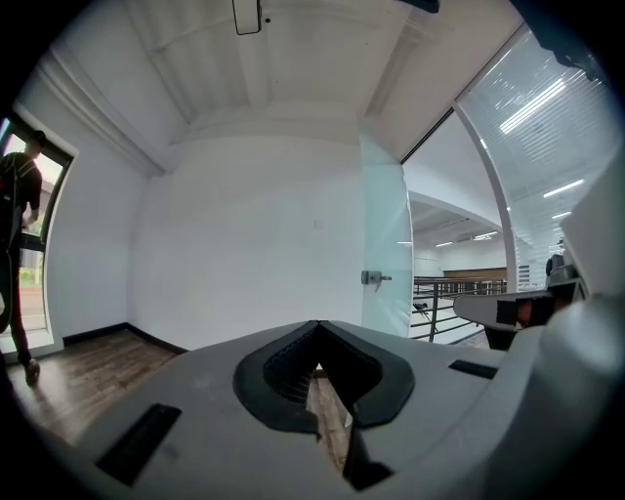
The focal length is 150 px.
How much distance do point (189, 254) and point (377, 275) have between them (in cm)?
158.6

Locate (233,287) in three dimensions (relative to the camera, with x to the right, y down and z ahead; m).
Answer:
(-0.709, 0.342, 1.178)

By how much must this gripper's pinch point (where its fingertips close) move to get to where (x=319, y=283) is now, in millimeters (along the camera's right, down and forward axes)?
(35, 254, 1158)

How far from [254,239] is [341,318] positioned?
105.2 cm

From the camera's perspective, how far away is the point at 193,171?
4.168ft

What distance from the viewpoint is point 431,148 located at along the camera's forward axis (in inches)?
47.55

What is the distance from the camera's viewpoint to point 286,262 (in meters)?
1.26

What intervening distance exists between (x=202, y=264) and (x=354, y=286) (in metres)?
1.42

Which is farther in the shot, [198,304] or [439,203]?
[439,203]

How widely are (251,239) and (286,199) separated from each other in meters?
0.49

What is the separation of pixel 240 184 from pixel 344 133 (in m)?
1.39

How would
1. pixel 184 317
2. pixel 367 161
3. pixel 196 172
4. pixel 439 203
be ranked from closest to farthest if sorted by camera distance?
pixel 367 161 → pixel 184 317 → pixel 196 172 → pixel 439 203

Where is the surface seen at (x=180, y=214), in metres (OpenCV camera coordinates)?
(-1.393, -0.356, 1.196)

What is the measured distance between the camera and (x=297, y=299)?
1228mm

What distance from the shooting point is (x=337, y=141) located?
4.958 feet

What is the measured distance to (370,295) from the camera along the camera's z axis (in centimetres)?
71.2

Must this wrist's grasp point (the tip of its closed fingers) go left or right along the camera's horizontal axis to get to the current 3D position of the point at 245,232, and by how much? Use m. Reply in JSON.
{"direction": "left", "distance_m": 0.632}

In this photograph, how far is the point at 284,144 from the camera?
142.9 centimetres

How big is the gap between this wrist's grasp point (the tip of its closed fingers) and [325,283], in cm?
119.5

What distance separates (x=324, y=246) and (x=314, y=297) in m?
0.46

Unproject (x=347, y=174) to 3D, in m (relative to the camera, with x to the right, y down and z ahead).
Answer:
(0.342, -0.790, 1.451)

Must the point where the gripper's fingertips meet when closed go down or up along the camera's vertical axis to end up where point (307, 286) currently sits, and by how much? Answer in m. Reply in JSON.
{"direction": "down", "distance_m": 0.276}

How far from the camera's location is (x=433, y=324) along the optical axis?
1.53 metres

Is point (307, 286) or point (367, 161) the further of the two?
point (307, 286)

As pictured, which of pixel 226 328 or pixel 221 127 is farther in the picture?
pixel 221 127

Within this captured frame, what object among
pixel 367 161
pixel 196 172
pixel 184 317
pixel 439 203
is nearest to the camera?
pixel 367 161

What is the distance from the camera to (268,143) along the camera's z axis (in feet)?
4.63
